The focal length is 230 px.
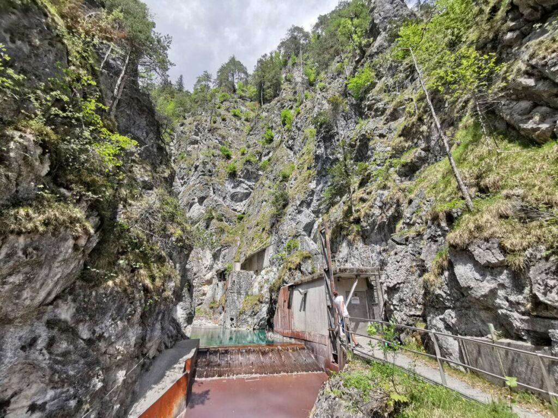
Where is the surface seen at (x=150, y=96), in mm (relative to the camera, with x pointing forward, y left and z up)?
(14070, 7799, 6809)

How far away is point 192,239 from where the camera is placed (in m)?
12.3

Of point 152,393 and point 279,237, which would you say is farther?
point 279,237

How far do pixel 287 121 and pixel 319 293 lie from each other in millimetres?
34373

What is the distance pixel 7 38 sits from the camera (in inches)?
190

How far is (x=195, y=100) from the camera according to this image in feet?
199

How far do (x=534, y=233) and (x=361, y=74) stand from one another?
71.1 feet

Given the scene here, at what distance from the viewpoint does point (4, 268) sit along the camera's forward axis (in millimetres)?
3545

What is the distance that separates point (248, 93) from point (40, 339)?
64594mm

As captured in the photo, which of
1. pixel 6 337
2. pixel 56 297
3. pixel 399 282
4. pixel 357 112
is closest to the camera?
pixel 6 337

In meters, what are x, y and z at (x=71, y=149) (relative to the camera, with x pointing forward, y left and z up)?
(5.27, 4.70, 1.35)

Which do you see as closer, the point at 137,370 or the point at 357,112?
the point at 137,370

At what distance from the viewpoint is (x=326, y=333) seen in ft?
36.3

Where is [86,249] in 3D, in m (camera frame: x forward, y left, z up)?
(5.09, 4.22, -0.89)

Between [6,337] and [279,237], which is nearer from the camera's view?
[6,337]

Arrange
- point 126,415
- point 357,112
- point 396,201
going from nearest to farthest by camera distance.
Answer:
point 126,415
point 396,201
point 357,112

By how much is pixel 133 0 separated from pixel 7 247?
15.0 metres

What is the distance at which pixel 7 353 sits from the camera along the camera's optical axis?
358cm

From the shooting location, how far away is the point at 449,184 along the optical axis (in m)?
10.1

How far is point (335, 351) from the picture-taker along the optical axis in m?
9.65

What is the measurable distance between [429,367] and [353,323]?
6.25 metres

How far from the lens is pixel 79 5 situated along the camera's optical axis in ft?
29.1

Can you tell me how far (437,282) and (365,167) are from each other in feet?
37.7
